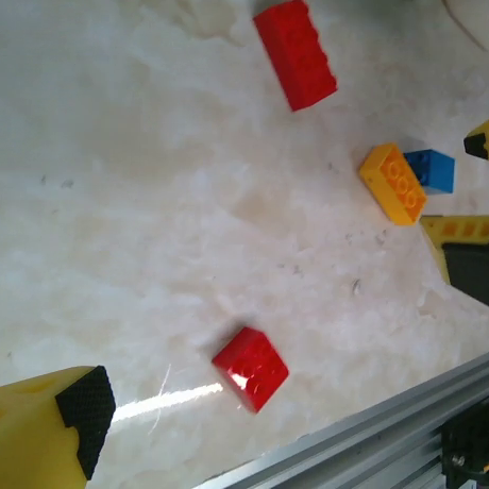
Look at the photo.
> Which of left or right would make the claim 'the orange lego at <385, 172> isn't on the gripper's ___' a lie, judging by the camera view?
Right.
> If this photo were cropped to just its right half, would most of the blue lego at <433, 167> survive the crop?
Yes.
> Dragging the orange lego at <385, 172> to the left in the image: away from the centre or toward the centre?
Toward the centre.
